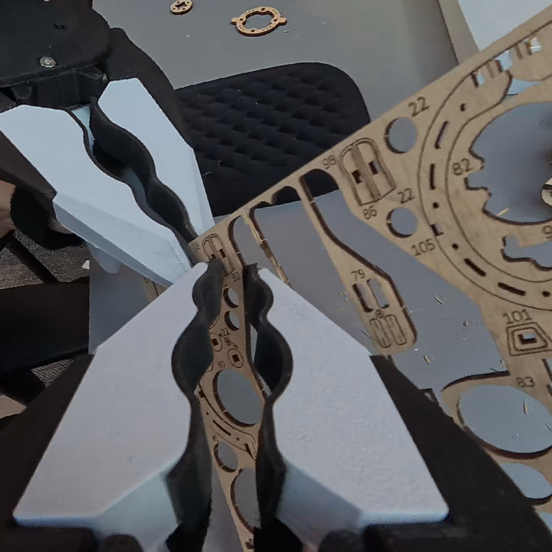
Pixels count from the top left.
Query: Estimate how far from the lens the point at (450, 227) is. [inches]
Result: Roughly 4.0 inches.
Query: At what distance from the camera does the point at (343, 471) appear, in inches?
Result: Estimated at 2.7 inches.
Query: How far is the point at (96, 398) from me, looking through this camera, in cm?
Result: Around 7.9 centimetres.
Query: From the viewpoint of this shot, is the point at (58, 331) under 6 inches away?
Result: no
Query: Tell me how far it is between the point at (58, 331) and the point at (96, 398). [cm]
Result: Looks like 35.4 centimetres.
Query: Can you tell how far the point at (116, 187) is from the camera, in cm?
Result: Roughly 15.5 centimetres.
